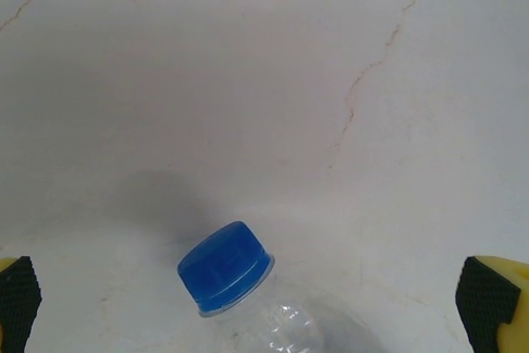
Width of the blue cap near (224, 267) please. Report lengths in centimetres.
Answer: approximately 2.9 centimetres
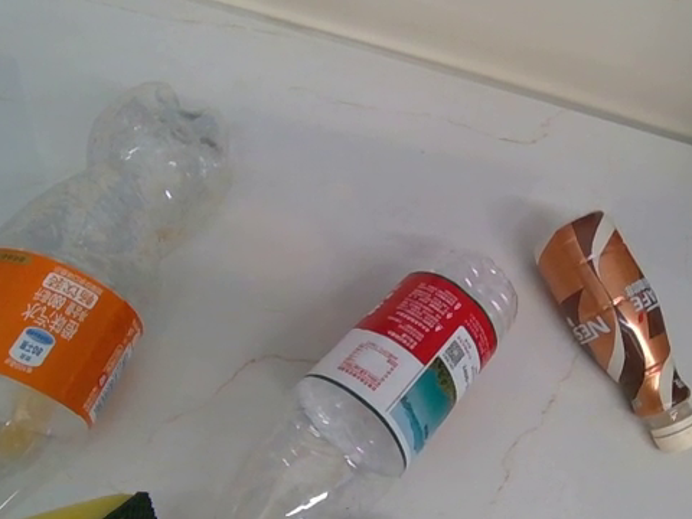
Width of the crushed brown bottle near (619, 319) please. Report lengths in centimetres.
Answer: approximately 5.3 centimetres
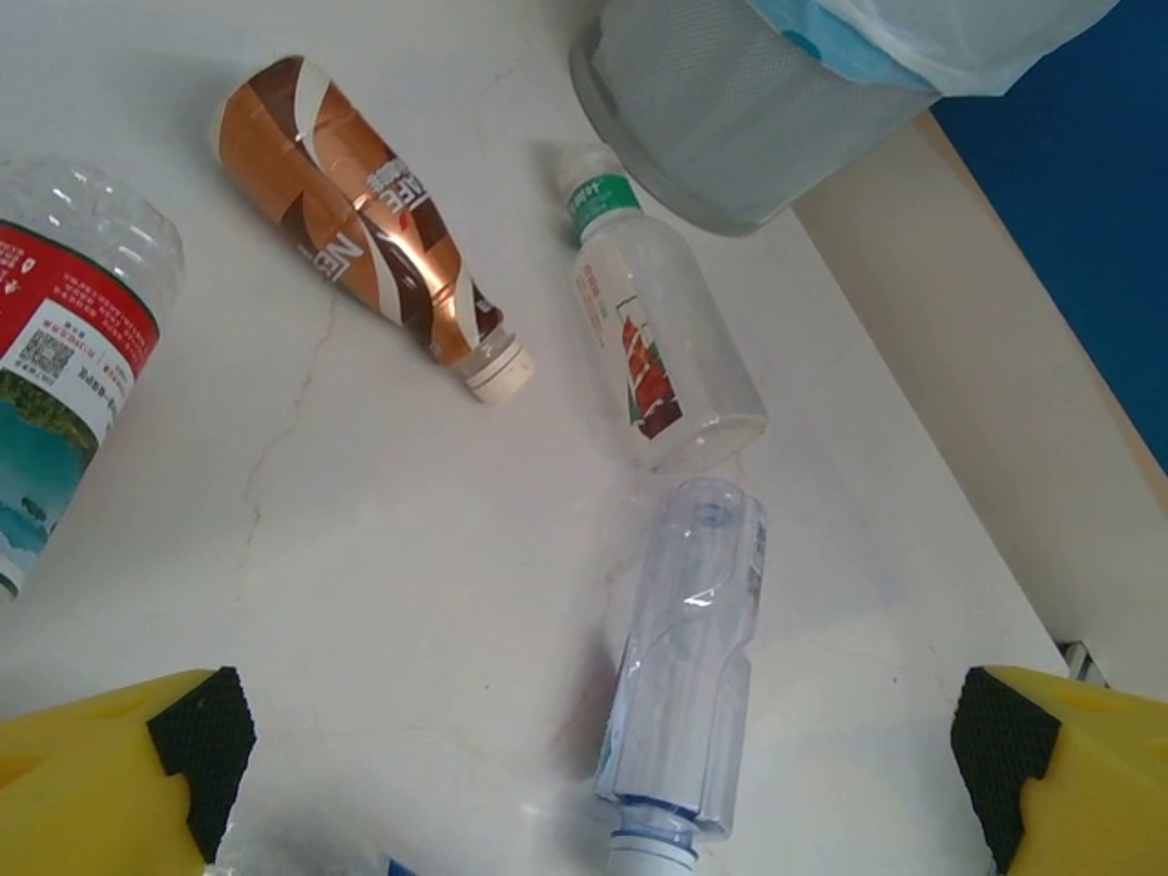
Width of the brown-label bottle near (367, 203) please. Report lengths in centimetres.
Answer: approximately 5.6 centimetres
